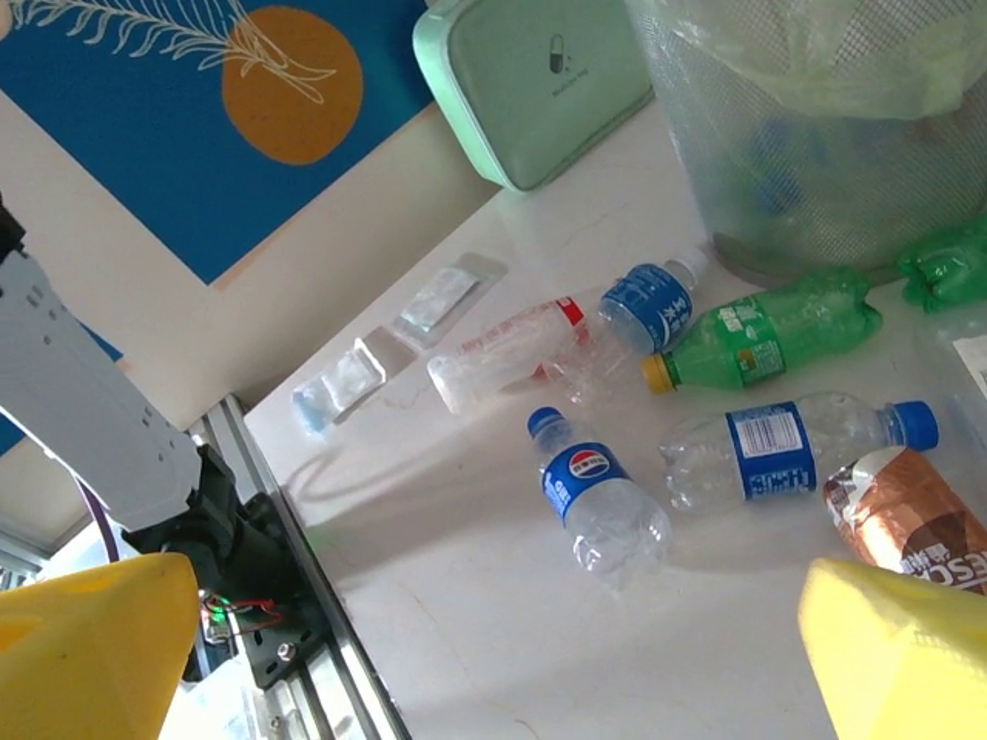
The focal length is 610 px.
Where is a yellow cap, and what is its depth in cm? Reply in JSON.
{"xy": [653, 366], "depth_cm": 45.1}
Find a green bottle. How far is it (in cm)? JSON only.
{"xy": [768, 332], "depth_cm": 40.9}
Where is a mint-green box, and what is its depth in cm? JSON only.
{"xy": [532, 77], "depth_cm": 68.1}
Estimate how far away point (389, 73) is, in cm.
72.4
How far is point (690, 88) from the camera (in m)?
0.40
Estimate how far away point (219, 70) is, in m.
0.63
